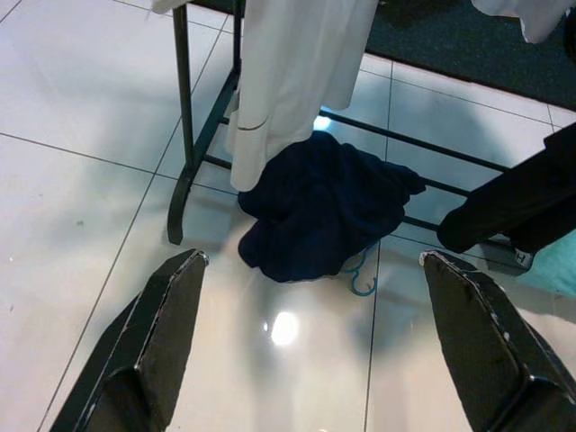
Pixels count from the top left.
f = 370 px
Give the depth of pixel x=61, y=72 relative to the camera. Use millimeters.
947 mm.
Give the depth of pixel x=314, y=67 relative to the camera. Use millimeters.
484 mm.
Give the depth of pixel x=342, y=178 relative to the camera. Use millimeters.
785 mm.
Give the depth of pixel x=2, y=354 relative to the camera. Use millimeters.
645 mm.
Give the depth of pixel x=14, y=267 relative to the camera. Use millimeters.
713 mm.
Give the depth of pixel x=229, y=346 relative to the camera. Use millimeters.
720 mm.
